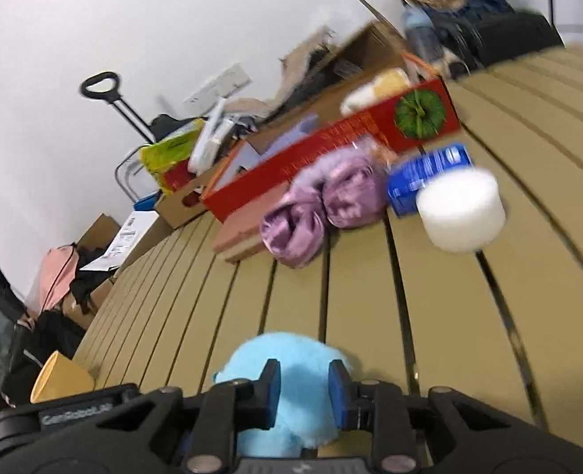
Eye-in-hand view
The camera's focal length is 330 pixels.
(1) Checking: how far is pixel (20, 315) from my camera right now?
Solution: 136.5 cm
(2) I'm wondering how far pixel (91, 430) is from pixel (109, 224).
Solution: 169.7 cm
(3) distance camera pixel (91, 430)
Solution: 5.6 cm
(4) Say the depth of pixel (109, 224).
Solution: 150.6 cm
